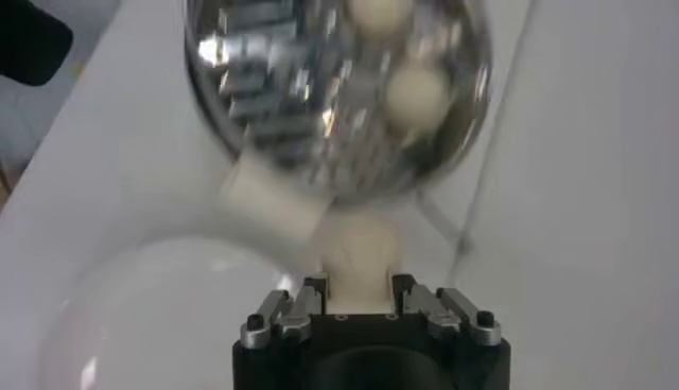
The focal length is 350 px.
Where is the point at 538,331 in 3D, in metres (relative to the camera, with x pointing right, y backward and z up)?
(0.361, -0.647, -0.245)

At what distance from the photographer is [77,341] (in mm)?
388

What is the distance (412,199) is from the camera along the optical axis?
22.32 inches

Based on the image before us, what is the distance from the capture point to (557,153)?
69.0 centimetres

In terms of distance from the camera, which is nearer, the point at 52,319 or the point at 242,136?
the point at 242,136

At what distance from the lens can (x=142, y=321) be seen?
1.354ft

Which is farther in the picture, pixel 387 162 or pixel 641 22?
pixel 641 22

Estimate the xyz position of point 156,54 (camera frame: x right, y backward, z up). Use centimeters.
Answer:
(-23.7, -44.3, 18.4)

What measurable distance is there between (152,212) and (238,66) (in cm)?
21.8

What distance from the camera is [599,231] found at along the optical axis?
2.364 ft

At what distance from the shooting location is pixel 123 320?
15.97 inches

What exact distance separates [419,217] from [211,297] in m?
0.330

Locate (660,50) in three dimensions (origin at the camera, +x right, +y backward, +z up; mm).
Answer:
(735, -812, 345)

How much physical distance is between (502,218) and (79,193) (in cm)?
63.6

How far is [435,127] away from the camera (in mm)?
391

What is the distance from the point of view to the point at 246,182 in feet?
0.933

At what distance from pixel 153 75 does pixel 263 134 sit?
0.692 ft

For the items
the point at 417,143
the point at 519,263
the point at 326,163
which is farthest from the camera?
the point at 519,263

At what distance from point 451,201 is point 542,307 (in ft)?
0.924

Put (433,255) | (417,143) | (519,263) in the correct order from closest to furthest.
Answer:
(417,143), (433,255), (519,263)

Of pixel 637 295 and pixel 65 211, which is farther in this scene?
pixel 637 295

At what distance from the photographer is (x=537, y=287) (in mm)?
652

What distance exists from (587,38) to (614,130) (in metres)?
0.204
